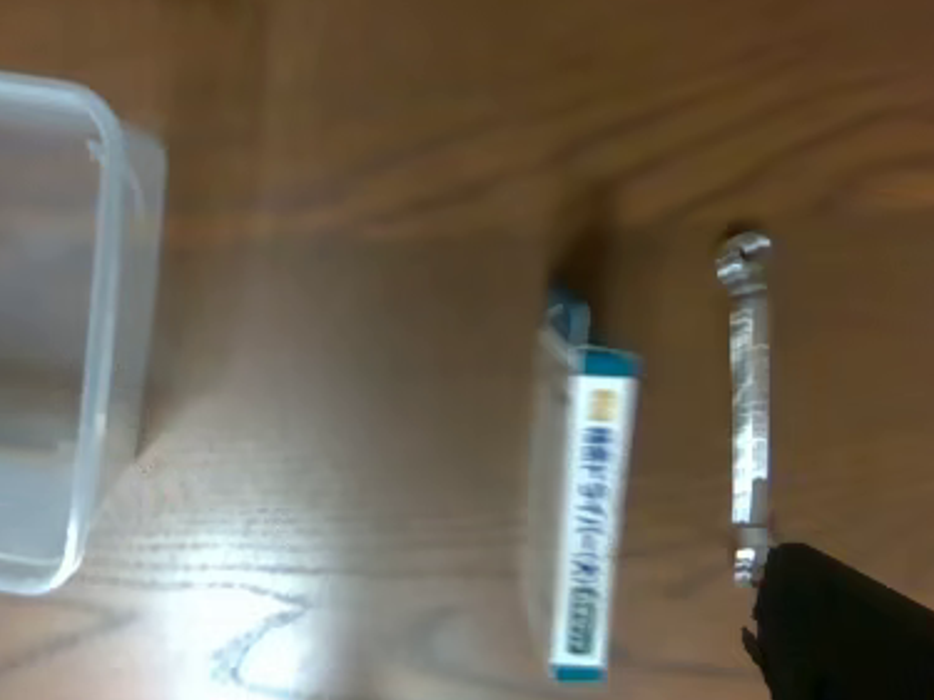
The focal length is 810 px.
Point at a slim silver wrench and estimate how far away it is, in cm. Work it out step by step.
Pixel: (743, 257)
Opposite edges: (743, 232), (748, 584)
Span in the image = sqrt((748 - 743)**2 + (584 - 232)**2) = 352 px
Actual span ~ 16.5 cm
Distance from the camera = focal length * actual span / span in the image = 810 * 16.5 / 352 = 38.0 cm
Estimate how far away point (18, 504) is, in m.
0.40
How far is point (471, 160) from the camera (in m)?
0.36
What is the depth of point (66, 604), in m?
0.40
